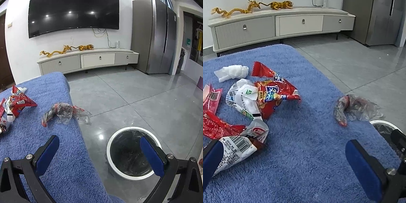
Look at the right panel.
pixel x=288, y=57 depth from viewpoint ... 38.3 centimetres
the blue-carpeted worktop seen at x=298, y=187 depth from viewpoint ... 16.0 centimetres
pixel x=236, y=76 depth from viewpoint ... 28.3 centimetres
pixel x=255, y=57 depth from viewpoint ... 37.2 centimetres
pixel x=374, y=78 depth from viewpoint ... 127.2 centimetres
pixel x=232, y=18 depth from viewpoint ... 104.3 centimetres
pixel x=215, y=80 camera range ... 28.9 centimetres
